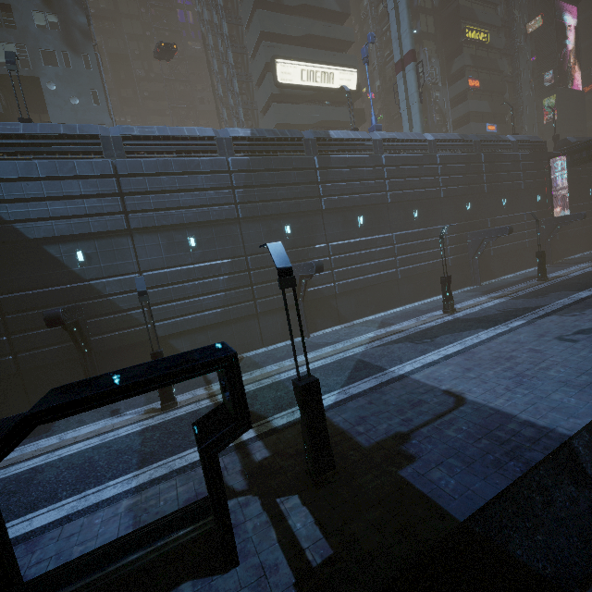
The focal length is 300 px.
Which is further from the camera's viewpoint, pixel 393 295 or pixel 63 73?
pixel 63 73

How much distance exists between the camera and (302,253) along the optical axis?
65.7 ft

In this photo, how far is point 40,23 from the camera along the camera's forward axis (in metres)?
24.9

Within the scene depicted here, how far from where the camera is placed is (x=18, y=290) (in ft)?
46.5

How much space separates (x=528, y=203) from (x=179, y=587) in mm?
40064

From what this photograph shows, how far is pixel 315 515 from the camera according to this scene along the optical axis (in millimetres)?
6039

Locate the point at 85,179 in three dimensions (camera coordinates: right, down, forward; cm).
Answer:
(-1054, -582, 1483)

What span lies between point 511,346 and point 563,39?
82069 mm

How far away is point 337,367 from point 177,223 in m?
11.7

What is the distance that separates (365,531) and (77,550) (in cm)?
601

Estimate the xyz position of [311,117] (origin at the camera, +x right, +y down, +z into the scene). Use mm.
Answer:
(1692, -19739, 32812)

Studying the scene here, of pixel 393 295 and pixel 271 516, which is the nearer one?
pixel 271 516

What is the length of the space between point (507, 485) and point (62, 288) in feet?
60.4

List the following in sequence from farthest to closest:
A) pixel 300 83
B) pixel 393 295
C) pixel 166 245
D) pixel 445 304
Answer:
pixel 300 83, pixel 393 295, pixel 445 304, pixel 166 245

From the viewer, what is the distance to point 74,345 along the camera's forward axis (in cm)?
1484

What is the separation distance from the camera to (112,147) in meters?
15.6

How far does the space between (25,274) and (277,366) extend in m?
12.9

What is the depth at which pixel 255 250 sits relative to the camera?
18.8 m

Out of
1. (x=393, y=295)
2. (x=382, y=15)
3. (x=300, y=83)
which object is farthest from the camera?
(x=382, y=15)

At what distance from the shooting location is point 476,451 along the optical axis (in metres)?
7.00

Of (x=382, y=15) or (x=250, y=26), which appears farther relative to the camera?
(x=382, y=15)

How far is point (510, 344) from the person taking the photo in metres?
12.8

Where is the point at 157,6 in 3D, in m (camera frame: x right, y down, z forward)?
(-23.10, -48.28, 49.44)
